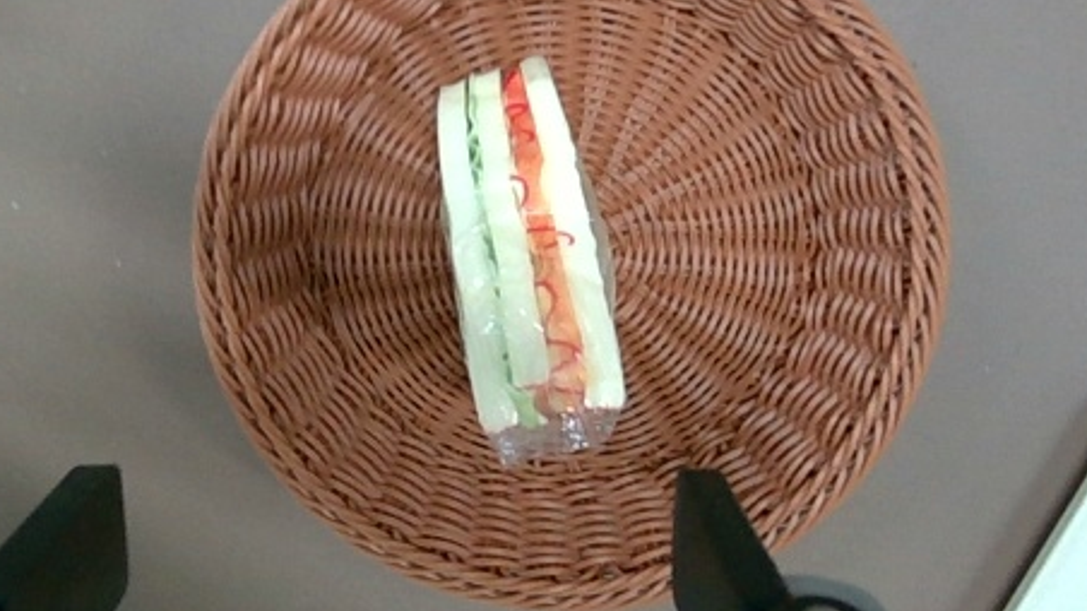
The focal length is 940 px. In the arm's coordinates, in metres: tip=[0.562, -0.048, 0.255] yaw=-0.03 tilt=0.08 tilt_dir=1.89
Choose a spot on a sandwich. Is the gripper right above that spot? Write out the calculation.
Sandwich: at (527, 258)
Going straight down, the gripper lands at: (450, 293)
Error right in the picture: about 0.027 m
Error up in the picture: about 0.012 m
Picture right, in the arm's axes = (cos(yaw), sin(yaw)) = (cos(-0.03), sin(-0.03)) = (1.000, -0.030)
Picture up, in the arm's axes = (-sin(yaw), cos(yaw)) = (0.030, 1.000)
Move = error right * picture right + error up * picture up = 0.027 * (1.000, -0.030) + 0.012 * (0.030, 1.000) = (0.027, 0.011) m
Goal = tip + move = (0.562, -0.048) + (0.027, 0.011) = (0.589, -0.037) m
Distance to move = sqrt(0.027^2 + 0.011^2) = 0.029 m
Lined up (within 0.02 m)? 0.029 >= 0.02, so no
